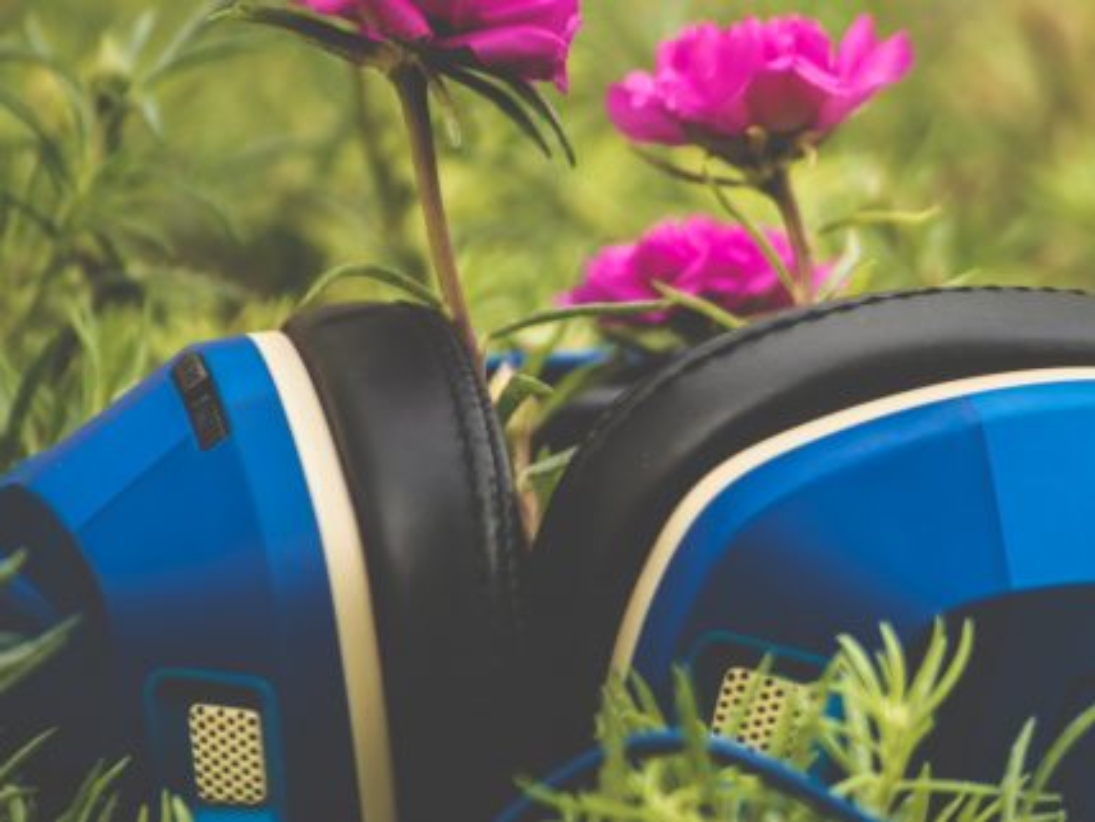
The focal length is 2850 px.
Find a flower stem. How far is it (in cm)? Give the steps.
Position in the image: (433, 201)
Edges: (402, 65), (477, 372)
Size in the image = sqrt((477 - 402)**2 + (372 - 65)**2) = 316 px
Real size ~ 3.6 cm
Distance from the camera = focal length * real size / size in the image = 2850 * 3.6 / 316 = 32.5 cm
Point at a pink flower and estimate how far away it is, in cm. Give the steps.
Position in the image: (756, 85)
Edges: (607, 111), (912, 57)
Size in the image = sqrt((912 - 607)**2 + (111 - 57)**2) = 310 px
Real size ~ 3.7 cm
Distance from the camera = focal length * real size / size in the image = 2850 * 3.7 / 310 = 34.0 cm
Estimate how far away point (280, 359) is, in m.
0.321
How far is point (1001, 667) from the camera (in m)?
0.315
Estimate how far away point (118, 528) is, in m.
0.316
